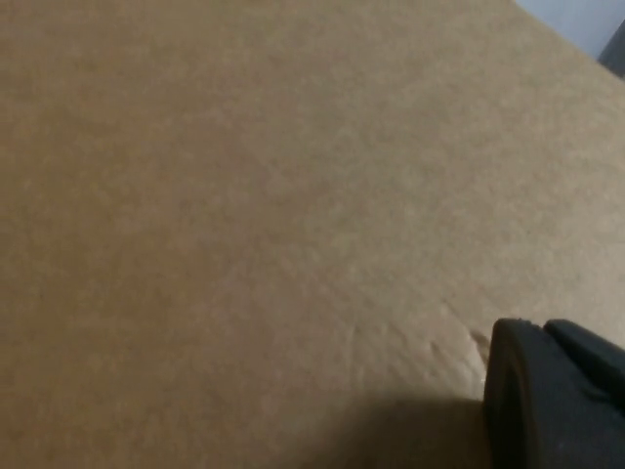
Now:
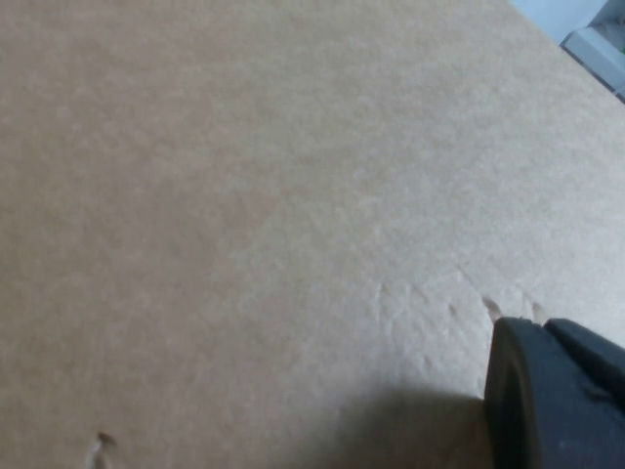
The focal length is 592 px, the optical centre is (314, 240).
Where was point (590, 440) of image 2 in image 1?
on the gripper
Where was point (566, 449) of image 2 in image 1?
on the gripper
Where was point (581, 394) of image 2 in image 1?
on the gripper
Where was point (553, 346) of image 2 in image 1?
on the gripper
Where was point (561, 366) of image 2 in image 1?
on the gripper
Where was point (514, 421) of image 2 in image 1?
on the gripper
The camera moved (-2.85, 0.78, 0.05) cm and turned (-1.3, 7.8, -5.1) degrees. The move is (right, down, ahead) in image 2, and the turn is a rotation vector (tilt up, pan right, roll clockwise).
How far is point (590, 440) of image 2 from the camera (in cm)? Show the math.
In image 1: it moves with the camera, so can't triangulate
Estimated depth ≈ 7.7 cm
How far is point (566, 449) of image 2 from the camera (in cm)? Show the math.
In image 1: it moves with the camera, so can't triangulate
Estimated depth ≈ 7.5 cm
